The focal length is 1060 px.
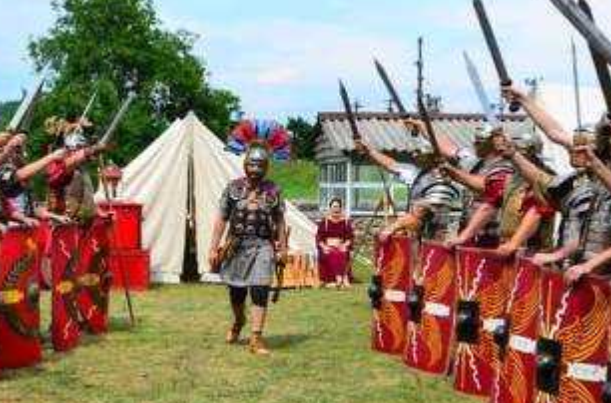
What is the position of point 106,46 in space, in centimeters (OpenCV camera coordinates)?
(-662, -514, 3507)

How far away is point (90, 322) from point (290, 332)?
2.22 m

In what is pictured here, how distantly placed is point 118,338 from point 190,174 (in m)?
7.02

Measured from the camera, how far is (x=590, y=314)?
5963 millimetres

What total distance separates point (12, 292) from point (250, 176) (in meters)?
2.79

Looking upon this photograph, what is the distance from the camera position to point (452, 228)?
37.2ft

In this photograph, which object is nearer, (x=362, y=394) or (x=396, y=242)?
(x=362, y=394)

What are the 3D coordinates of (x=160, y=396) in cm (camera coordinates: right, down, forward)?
(-111, 149, 804)

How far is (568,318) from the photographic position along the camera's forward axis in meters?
6.12

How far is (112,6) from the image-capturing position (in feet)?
116

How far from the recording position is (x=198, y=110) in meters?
39.1

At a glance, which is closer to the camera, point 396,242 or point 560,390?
point 560,390

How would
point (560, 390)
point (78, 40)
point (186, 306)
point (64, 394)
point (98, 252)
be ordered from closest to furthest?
point (560, 390) → point (64, 394) → point (98, 252) → point (186, 306) → point (78, 40)

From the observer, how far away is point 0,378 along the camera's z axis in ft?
28.0

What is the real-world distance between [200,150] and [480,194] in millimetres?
9484

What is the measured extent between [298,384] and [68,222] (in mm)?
3025

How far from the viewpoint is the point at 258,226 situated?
10198 millimetres

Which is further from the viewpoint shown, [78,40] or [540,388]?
[78,40]

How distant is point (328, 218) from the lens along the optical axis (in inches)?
702

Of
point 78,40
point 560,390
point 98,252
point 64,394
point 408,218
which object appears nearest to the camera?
point 560,390

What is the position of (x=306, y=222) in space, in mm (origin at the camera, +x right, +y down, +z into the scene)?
(1, 359, 18075)

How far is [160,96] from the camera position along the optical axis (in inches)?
1439

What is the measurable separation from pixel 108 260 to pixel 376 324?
137 inches
